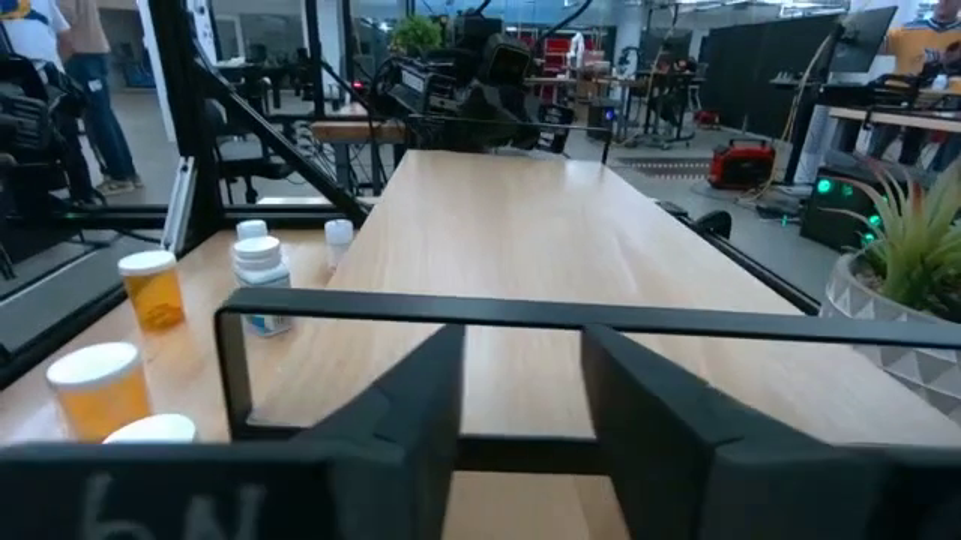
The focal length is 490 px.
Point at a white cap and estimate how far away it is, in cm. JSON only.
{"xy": [161, 428], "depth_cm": 21.9}
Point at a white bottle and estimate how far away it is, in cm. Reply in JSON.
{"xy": [262, 270], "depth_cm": 42.9}
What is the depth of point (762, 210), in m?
3.497
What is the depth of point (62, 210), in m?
0.717
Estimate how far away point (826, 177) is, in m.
3.055
